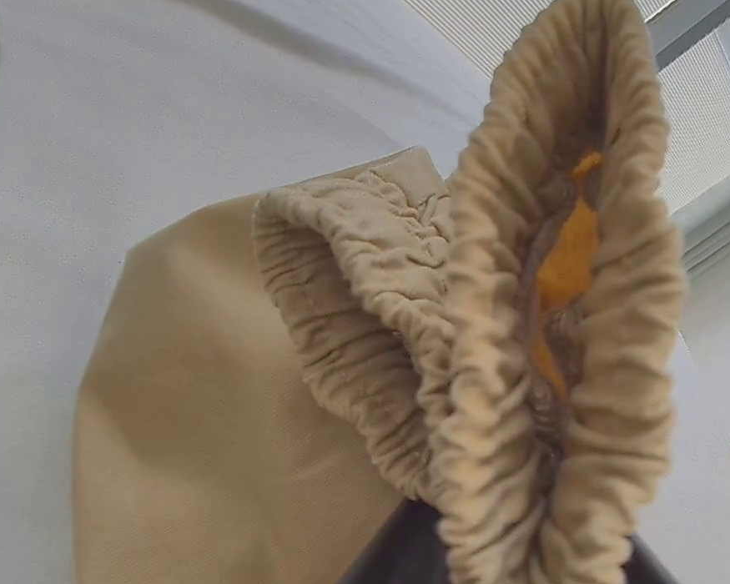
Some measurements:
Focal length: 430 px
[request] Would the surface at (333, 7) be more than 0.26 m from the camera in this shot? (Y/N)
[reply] Y
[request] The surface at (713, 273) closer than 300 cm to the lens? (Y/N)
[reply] Y
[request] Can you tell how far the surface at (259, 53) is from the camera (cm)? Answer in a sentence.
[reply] In this image, the depth of the surface at (259, 53) is roughly 38.1 cm.
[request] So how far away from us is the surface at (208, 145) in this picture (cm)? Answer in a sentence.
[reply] The surface at (208, 145) appears at a camera distance of 29.5 cm.
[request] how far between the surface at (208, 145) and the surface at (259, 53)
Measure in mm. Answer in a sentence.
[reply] A straight line from the surface at (208, 145) to the surface at (259, 53) would be 148 mm long.
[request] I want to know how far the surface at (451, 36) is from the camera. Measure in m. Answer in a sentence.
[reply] In this image, the depth of the surface at (451, 36) is roughly 1.085 m.
